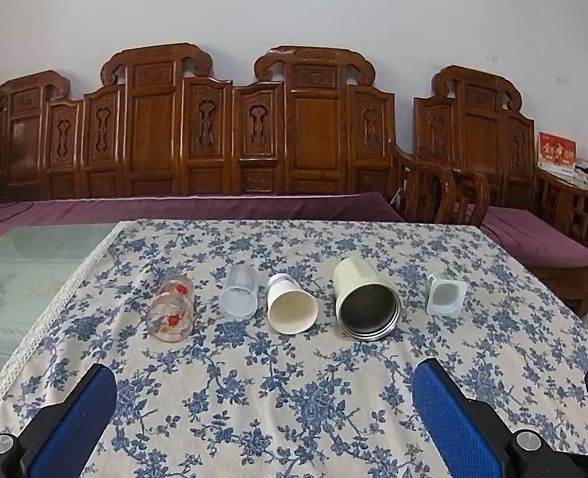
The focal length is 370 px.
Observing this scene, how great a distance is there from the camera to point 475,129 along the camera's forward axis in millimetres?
1573

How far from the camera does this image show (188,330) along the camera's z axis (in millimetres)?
512

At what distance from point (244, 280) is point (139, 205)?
3.290 ft

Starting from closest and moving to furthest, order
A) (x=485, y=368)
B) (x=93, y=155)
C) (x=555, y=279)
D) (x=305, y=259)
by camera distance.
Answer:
(x=485, y=368)
(x=305, y=259)
(x=555, y=279)
(x=93, y=155)

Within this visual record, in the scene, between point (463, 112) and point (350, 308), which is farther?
point (463, 112)

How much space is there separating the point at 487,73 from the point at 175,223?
5.344ft

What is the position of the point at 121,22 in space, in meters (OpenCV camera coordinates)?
(-0.780, -1.037, 1.376)

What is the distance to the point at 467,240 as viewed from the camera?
89.7 cm

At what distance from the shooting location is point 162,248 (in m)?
0.766

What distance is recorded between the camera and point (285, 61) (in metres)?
1.475

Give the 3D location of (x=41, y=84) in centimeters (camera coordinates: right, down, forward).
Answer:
(-122.5, -79.4, 139.2)

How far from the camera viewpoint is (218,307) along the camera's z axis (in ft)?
1.786

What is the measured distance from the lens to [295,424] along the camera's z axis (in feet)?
1.213

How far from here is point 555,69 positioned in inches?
59.48

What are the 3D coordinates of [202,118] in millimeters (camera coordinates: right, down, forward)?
(-389, -527, 1510)

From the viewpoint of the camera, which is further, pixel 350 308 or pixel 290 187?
pixel 290 187

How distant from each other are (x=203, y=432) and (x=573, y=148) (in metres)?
2.182

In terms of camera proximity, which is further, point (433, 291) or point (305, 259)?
point (305, 259)

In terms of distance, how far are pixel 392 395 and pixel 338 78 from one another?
1424 mm

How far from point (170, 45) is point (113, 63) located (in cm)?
28.4

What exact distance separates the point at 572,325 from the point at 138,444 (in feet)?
2.436

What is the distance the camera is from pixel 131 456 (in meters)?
0.304

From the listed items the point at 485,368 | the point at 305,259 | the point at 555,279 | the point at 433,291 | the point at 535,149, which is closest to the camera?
the point at 485,368
